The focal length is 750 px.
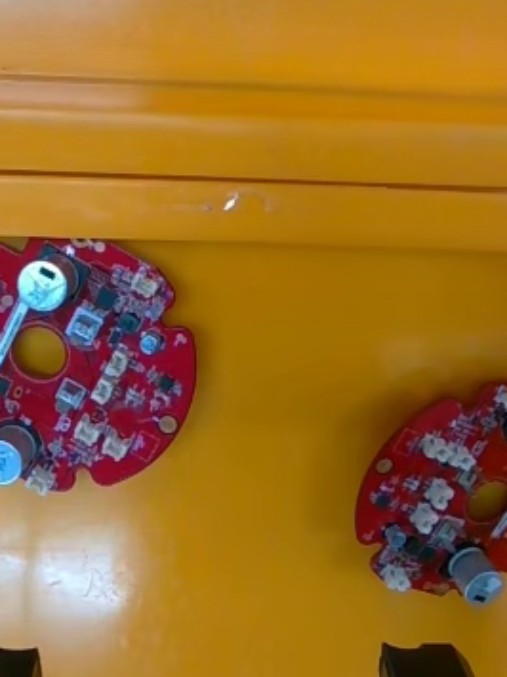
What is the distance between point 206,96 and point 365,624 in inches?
8.67

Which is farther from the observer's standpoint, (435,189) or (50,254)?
(50,254)

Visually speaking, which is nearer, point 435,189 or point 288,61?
point 435,189

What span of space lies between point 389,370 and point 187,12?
14.0 cm

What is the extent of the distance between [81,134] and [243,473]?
0.497ft

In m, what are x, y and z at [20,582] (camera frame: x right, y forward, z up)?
(-0.092, 0.293, -0.096)

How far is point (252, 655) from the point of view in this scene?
0.316 metres

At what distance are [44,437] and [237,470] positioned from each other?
72 millimetres

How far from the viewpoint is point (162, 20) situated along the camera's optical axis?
0.227 meters

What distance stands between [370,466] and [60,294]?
12.5 centimetres

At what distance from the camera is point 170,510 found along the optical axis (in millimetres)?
287

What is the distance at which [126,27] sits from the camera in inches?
8.92

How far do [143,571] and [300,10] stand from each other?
212 millimetres

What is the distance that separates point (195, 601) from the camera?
30.3cm

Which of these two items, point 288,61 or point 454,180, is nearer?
point 454,180

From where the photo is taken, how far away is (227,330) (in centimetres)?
26.3

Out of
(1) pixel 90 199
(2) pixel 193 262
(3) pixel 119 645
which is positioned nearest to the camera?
(1) pixel 90 199

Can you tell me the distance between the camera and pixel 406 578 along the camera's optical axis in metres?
0.290

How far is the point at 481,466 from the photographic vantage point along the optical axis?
279 millimetres

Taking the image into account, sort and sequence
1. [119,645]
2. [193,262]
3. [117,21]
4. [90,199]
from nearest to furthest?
[90,199], [117,21], [193,262], [119,645]

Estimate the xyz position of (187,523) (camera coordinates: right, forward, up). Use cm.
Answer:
(-2.5, 28.9, -7.1)

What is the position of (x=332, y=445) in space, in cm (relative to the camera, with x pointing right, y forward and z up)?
(2.9, 28.3, -4.0)

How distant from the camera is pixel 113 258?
0.243 meters
